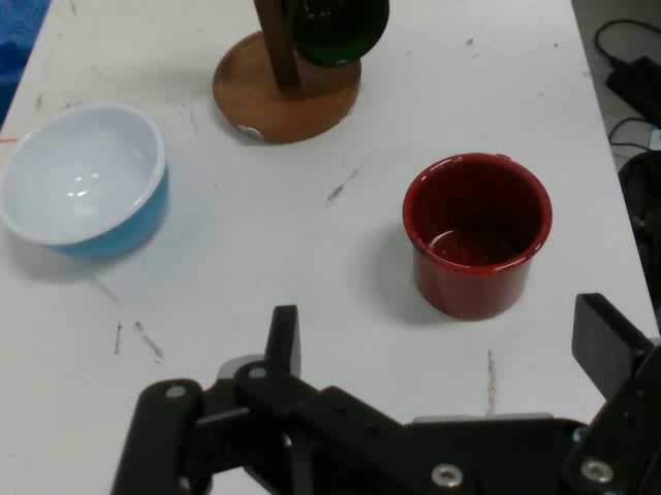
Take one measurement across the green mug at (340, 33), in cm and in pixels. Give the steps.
Actual size ≈ 7.7 cm
Endpoints: (291, 33), (382, 33)
Size in the image = 382 - 291 = 91 px
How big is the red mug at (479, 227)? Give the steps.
Actual size ≈ 11.6 cm
Endpoints: (464, 154), (498, 313)
Size in the image = √((498 - 464)² + (313 - 154)²) = 163 px
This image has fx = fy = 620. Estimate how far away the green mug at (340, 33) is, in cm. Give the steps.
Depth = focal length × actual size / size in the image = 620 × 7.7 / 91 = 52.5 cm
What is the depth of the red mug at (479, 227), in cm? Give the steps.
Depth = focal length × actual size / size in the image = 620 × 11.6 / 163 = 44.1 cm
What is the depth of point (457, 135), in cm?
57.1
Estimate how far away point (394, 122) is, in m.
0.589
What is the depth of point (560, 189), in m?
0.518
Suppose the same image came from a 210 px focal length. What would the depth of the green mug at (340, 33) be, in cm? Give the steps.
Depth = focal length × actual size / size in the image = 210 × 7.7 / 91 = 17.8 cm
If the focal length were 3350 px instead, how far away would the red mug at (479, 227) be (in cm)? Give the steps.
Depth = focal length × actual size / size in the image = 3350 × 11.6 / 163 = 238.4 cm
